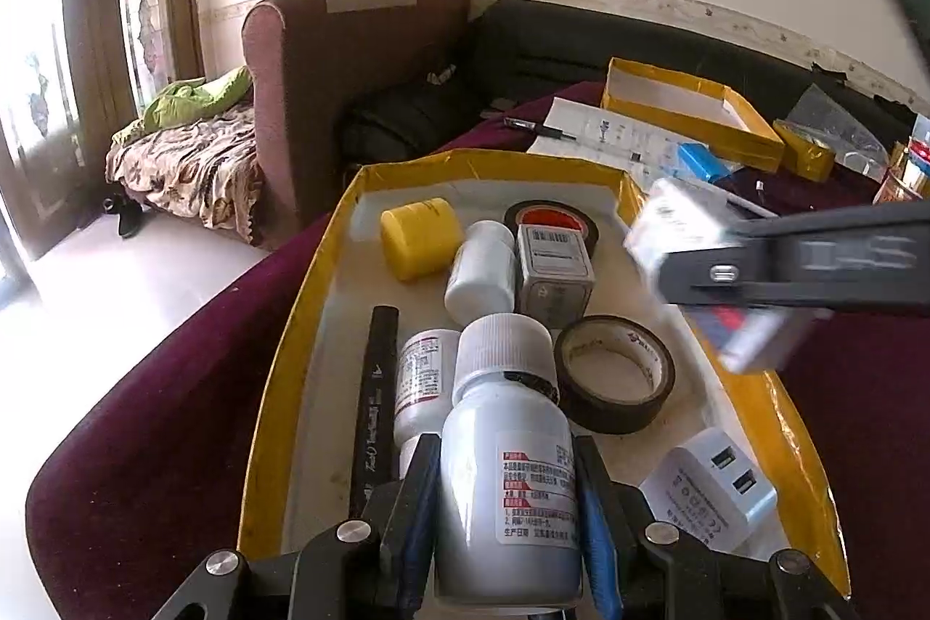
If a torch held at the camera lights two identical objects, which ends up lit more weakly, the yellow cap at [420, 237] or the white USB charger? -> the yellow cap
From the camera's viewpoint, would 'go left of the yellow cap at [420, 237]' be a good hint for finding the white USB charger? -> no
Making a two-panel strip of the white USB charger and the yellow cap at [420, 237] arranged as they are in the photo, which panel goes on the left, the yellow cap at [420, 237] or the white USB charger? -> the yellow cap
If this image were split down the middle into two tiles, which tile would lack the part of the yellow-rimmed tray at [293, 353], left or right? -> right
